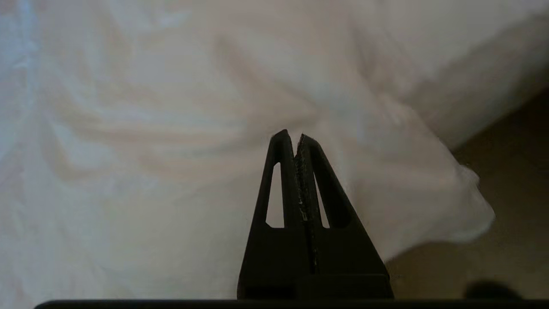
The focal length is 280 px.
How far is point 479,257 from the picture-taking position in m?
0.638

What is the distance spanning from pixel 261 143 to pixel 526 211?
0.716m

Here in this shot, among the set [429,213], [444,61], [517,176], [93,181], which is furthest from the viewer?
[517,176]

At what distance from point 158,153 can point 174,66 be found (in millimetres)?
80

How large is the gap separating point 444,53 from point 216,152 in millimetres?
185

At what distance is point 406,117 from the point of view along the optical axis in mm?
209

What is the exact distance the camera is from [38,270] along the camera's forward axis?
14.97 inches

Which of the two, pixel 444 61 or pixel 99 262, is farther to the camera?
pixel 99 262

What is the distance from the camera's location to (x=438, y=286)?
0.664 metres

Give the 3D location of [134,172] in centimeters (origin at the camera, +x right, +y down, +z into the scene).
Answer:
(-13.9, 1.6, 27.0)

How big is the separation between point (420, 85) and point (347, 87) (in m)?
0.053

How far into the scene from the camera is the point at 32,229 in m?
0.404

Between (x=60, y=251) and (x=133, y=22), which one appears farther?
(x=60, y=251)

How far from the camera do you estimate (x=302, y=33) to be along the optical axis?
20.3 cm

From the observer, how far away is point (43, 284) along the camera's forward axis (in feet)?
1.221

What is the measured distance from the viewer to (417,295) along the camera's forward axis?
68.7 centimetres

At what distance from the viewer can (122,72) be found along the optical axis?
28.6 centimetres

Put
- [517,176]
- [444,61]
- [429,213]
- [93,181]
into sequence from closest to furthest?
[444,61] → [429,213] → [93,181] → [517,176]

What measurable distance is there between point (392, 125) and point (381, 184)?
0.047 meters

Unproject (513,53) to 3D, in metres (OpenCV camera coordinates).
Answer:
(0.215, -0.093, 0.246)

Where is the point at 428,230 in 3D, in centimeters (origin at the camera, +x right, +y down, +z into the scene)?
(13.6, 6.6, 24.3)

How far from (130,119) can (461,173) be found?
12.24 inches

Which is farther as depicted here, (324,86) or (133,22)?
(133,22)
